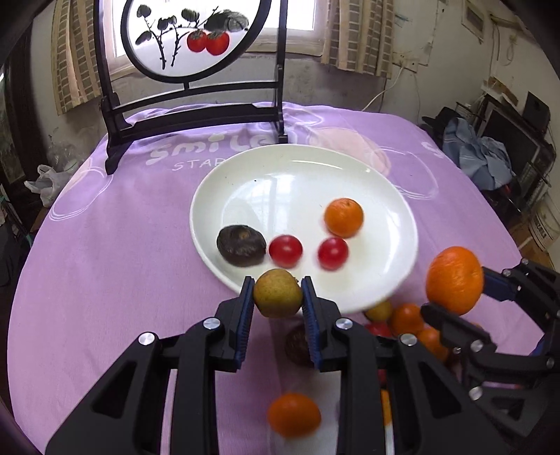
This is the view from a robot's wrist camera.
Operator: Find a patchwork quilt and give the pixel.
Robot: Not in view.
Operator: Locate a small orange with one point.
Robot: (344,217)
Operator: Point to a small yellow-brown fruit, then give the depth in inches.
Robot: (277,292), 4 inches
Operator: What's the z-distance of the surface at (329,133) from the camera? Roughly is fine.
Robot: 15 inches.
Operator: Point to the white plate, then give the depth in inches.
Robot: (245,189), 11 inches
Operator: Tell me the distance between the camera and the surface at (453,242). Roughly is fine.
Robot: 9 inches.
